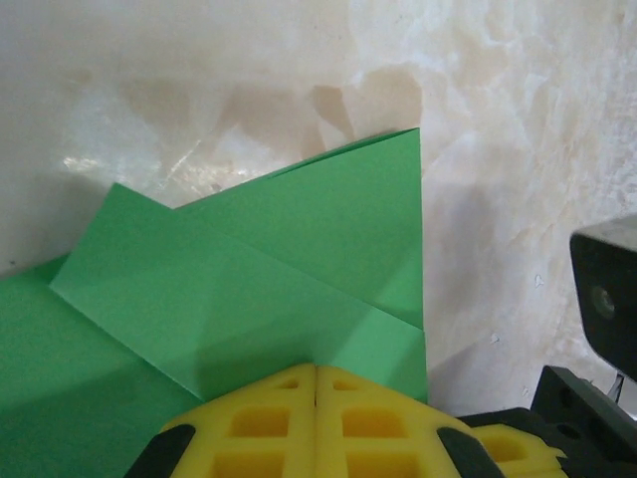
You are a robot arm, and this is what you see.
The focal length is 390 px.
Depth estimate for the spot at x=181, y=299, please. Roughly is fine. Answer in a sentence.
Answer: The distance from the camera to the spot at x=181, y=299 comes out to 6 cm.
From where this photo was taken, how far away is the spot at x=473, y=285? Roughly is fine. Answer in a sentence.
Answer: The distance from the camera to the spot at x=473, y=285 comes out to 15 cm.
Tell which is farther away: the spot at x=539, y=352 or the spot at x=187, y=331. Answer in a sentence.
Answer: Comparing the spot at x=187, y=331 and the spot at x=539, y=352, the more distant object is the spot at x=539, y=352.
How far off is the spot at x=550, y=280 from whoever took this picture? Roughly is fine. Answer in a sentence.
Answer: Relative to the camera, the spot at x=550, y=280 sits at a depth of 22 cm.
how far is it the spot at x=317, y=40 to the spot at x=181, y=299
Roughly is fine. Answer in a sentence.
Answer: A string stretched from the spot at x=317, y=40 to the spot at x=181, y=299 would measure 6 cm.
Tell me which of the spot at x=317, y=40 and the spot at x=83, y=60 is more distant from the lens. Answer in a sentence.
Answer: When the spot at x=317, y=40 and the spot at x=83, y=60 are compared by camera distance, the farther is the spot at x=317, y=40.
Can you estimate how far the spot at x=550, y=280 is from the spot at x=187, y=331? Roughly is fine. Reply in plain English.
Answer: Straight-line distance, the spot at x=187, y=331 to the spot at x=550, y=280: 22 cm.
